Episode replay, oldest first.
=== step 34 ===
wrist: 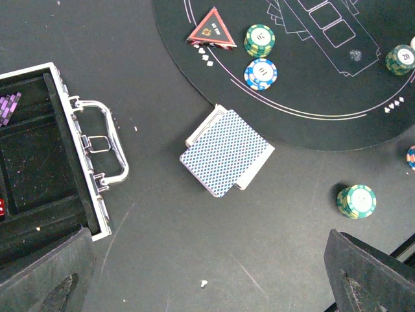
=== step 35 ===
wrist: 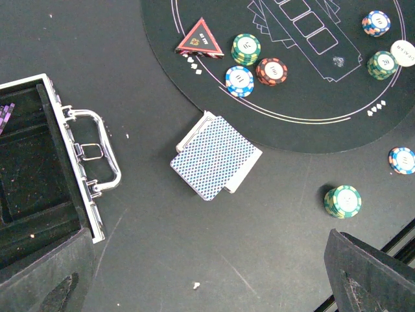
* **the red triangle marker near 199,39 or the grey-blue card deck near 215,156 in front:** grey-blue card deck
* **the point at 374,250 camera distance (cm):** 7.5
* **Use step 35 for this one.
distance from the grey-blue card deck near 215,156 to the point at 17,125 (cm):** 23.4
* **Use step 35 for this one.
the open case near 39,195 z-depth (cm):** 28.9
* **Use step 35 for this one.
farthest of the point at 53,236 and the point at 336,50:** point at 336,50
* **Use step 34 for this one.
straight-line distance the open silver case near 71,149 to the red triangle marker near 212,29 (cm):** 23.8
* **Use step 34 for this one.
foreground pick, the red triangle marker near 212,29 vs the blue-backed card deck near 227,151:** blue-backed card deck
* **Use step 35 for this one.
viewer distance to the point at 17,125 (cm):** 29.3
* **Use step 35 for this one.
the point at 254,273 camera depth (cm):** 31.1
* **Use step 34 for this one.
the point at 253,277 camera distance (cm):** 30.1
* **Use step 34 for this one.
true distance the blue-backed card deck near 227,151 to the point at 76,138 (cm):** 16.5
